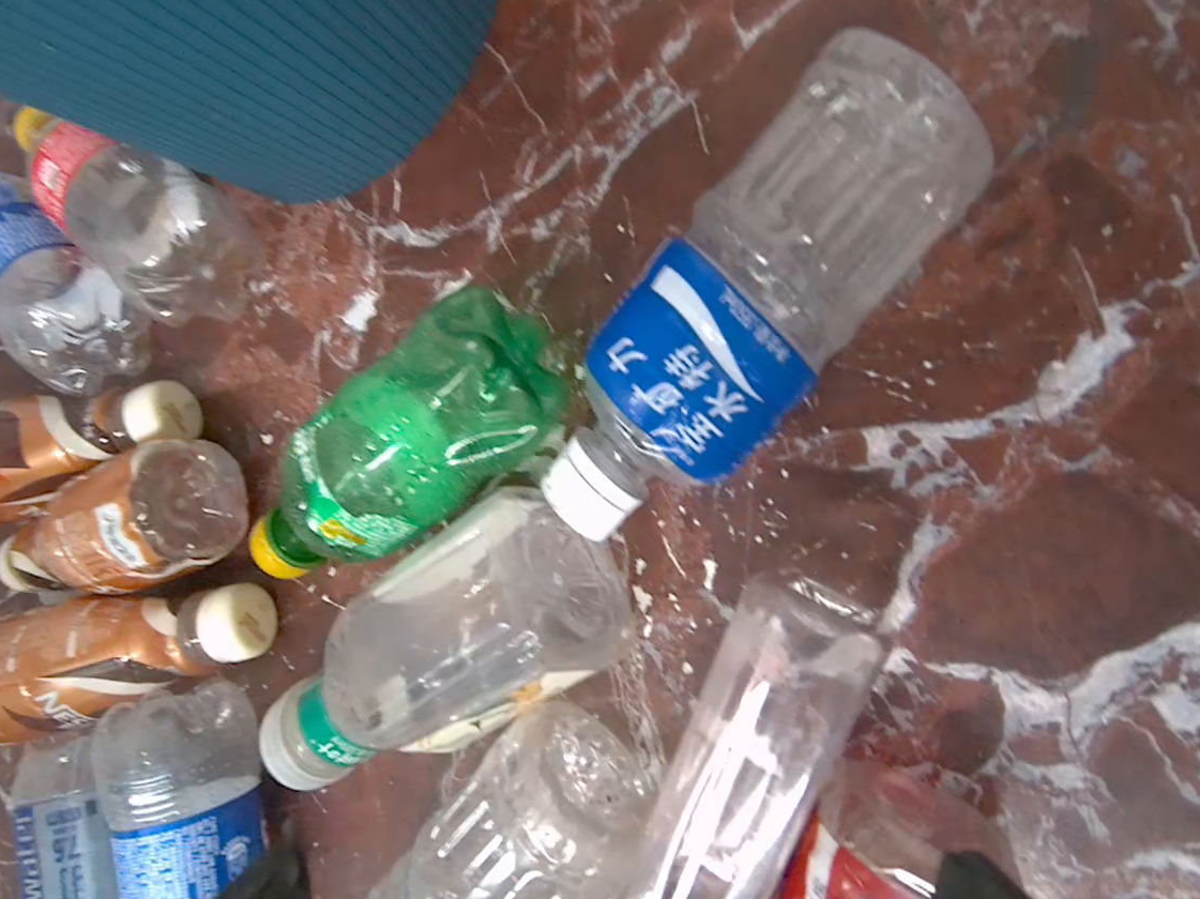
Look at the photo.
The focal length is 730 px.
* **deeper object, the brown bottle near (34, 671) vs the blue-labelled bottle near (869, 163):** The brown bottle.
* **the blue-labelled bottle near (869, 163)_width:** 2.2 in.
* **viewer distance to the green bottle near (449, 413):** 9.6 in.
